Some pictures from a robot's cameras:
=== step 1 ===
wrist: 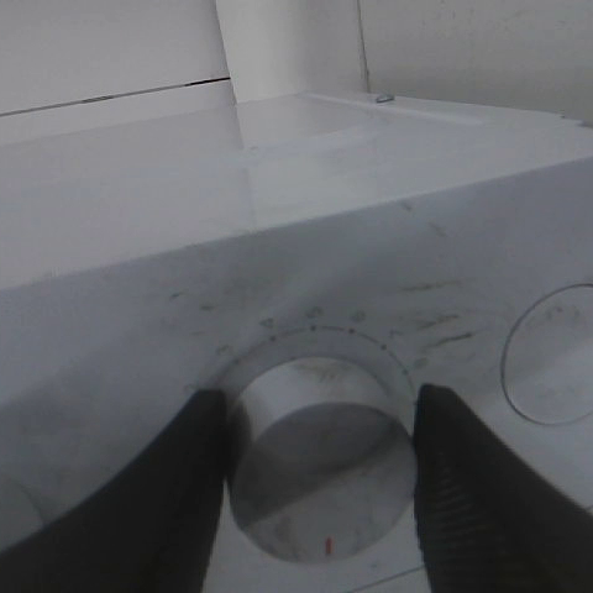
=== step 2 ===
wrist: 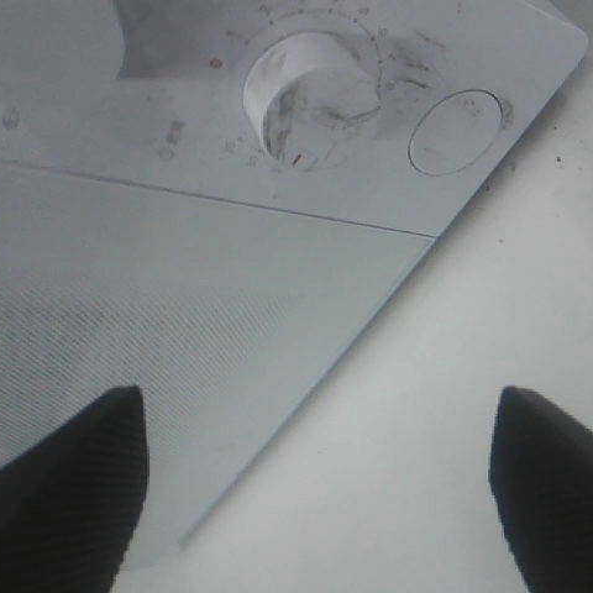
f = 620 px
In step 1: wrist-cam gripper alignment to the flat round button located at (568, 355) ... Right by 5.9 cm, then up by 0.3 cm.
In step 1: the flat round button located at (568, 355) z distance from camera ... 14.4 cm.
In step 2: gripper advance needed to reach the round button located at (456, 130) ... 11.7 cm.
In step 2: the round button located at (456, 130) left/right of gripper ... Right.
